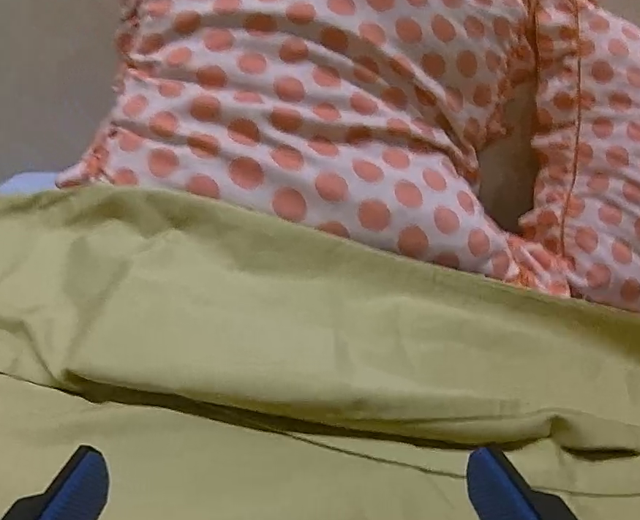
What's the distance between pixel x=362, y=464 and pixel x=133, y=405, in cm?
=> About 12 centimetres apart.
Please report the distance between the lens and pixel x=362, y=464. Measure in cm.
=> I'd say 20 centimetres.
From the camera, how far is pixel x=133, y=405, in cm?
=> Estimated at 20 centimetres.
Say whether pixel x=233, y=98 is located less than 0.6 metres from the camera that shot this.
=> Yes.
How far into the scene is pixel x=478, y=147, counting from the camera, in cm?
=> The camera is 52 centimetres from pixel x=478, y=147.
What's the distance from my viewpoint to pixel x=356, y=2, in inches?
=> The depth is 16 inches.
